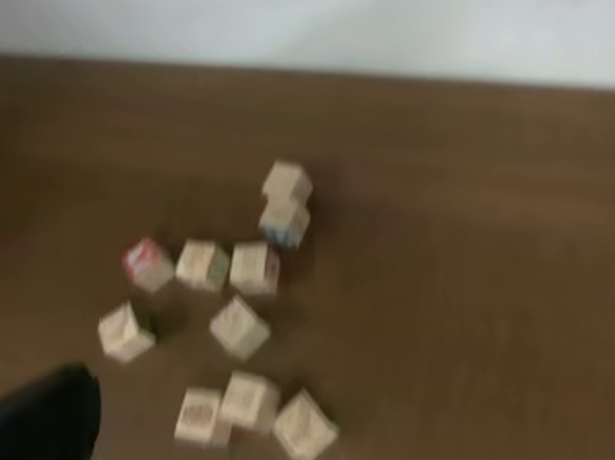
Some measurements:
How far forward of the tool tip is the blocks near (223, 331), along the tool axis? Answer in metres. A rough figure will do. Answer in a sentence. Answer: In the pointing direction, the distance still to close between the jaws and the blocks near (223, 331) is 0.28 metres.
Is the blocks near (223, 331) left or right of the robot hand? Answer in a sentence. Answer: With the gripper as reference, the blocks near (223, 331) sits to the left.
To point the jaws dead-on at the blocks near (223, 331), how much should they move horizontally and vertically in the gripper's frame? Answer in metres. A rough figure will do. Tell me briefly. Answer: Move 0.11 metres to the left and 0.21 metres down.
